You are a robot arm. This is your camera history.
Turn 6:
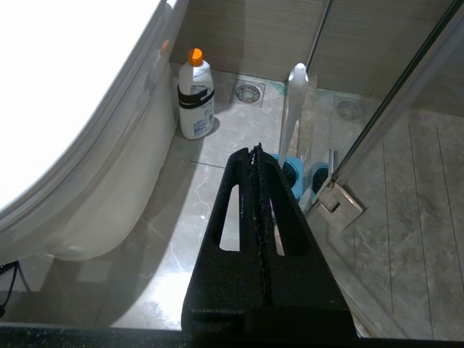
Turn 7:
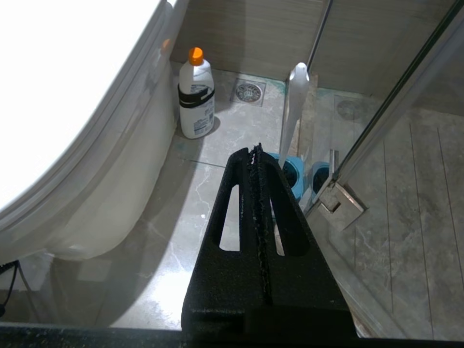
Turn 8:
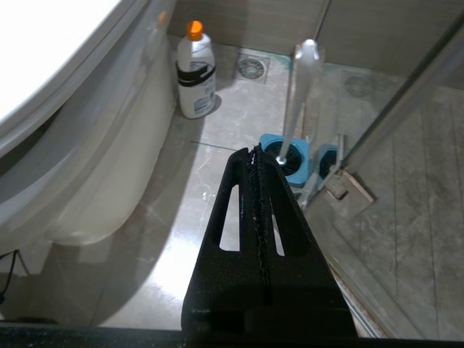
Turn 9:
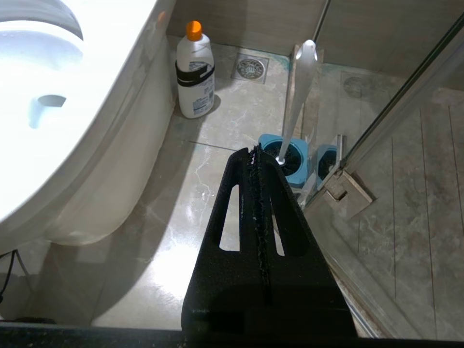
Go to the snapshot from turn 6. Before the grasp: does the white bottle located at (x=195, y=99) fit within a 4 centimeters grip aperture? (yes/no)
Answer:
No.
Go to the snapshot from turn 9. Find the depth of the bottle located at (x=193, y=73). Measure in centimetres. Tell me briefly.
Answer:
Depth: 66.0 centimeters.
